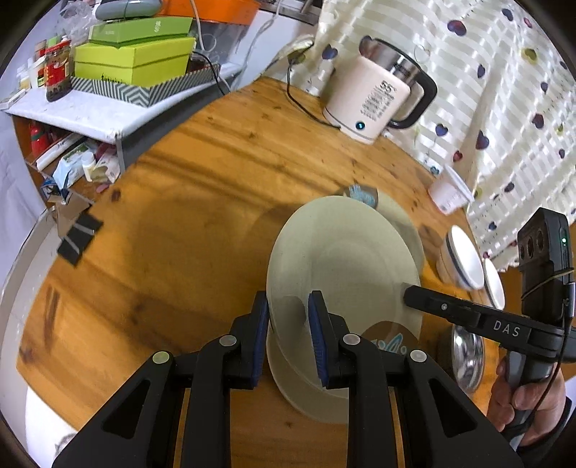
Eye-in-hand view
Prompt: How far away does the point at (x=306, y=151) sit from the point where this was shot in cm?
Response: About 32.5 cm.

Prompt: Please tell me the depth of the point at (x=261, y=62) as seen from the camera. In cm, please.
Response: About 48.8 cm.

Prompt: distance from camera to the point at (x=248, y=171) in cm?
Response: About 25.2 cm.

Prompt: how much further is the point at (x=132, y=121) than the point at (x=149, y=248) from the cam
In cm, please.
Response: About 6.7 cm.

Prompt: What is the direct line distance between the point at (x=306, y=151) and the point at (x=261, y=62) in cm?
Response: About 42.7 cm.

